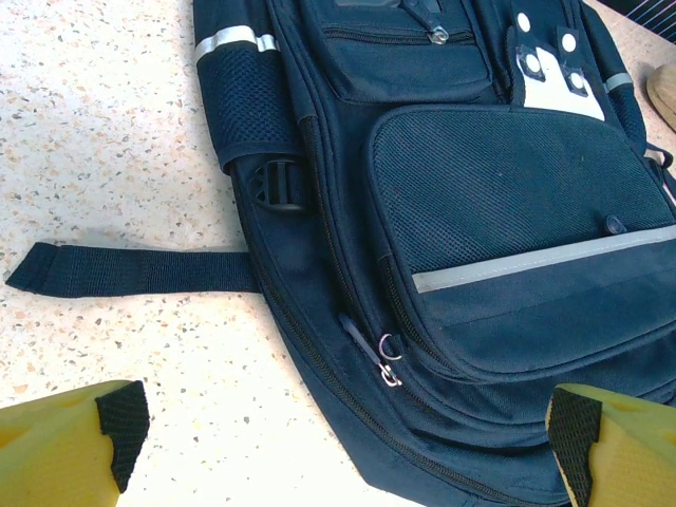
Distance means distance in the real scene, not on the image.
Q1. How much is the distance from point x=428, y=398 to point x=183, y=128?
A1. About 214 millimetres

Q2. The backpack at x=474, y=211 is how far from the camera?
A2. About 238 millimetres

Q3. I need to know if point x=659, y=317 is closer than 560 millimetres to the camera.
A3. Yes

